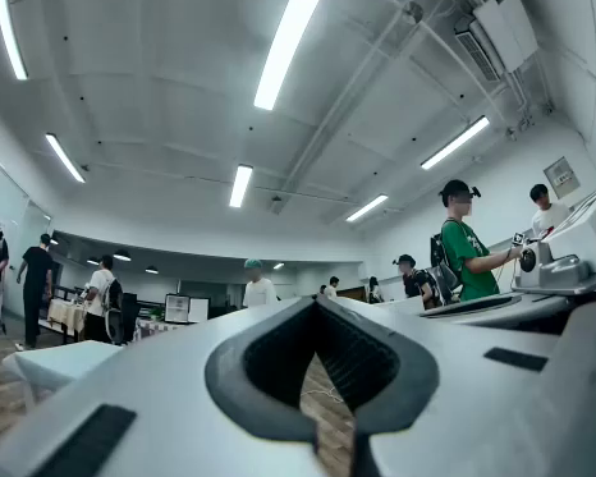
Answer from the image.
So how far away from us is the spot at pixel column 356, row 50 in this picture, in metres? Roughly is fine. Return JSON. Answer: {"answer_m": 1.5}
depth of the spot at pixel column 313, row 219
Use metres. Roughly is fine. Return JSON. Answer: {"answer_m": 5.6}
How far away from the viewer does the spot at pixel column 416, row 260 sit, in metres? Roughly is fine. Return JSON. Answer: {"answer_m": 4.4}
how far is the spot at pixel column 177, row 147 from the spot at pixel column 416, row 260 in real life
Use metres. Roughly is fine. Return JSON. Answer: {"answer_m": 5.8}
